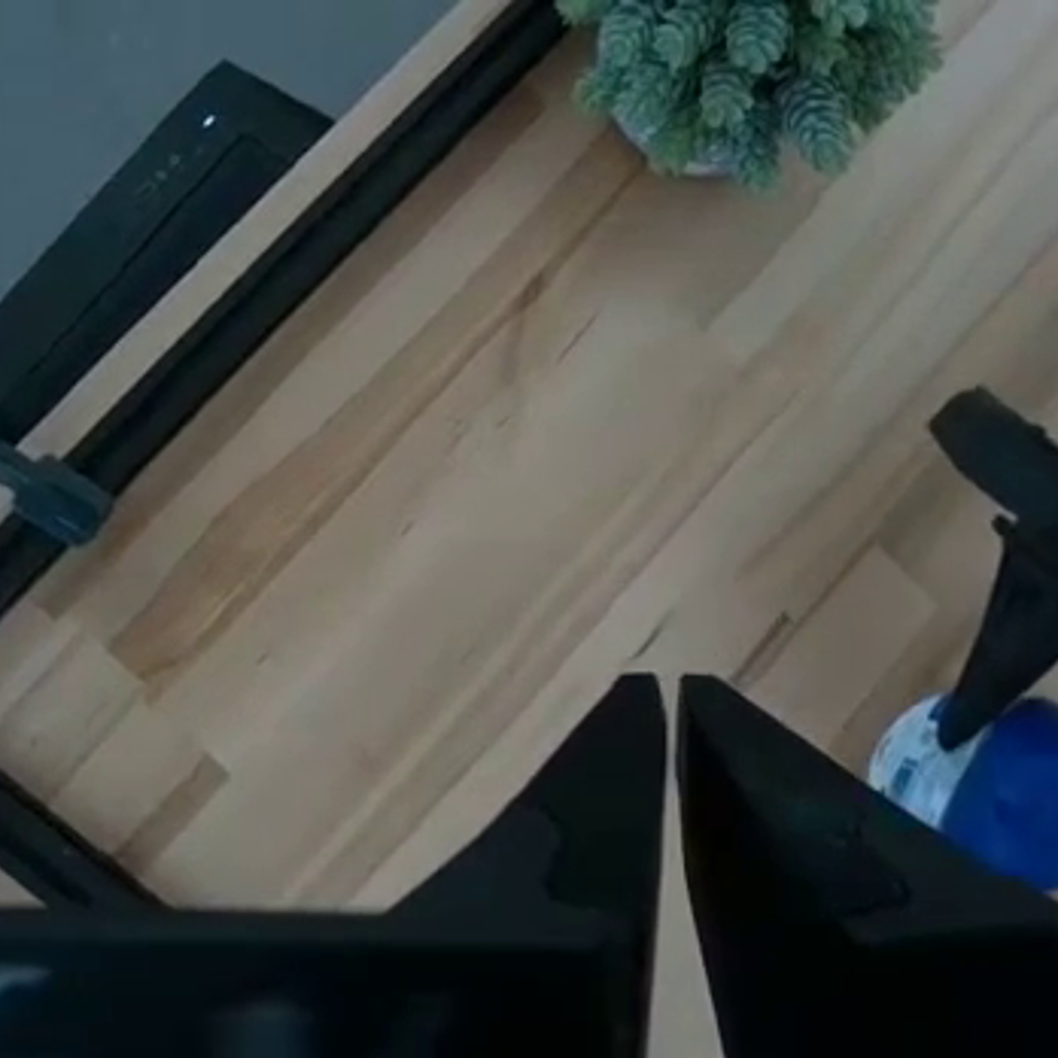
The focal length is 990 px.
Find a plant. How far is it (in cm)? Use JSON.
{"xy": [719, 77], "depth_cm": 33.1}
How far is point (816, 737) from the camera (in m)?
0.437
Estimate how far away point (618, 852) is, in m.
0.067
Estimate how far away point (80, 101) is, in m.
1.193
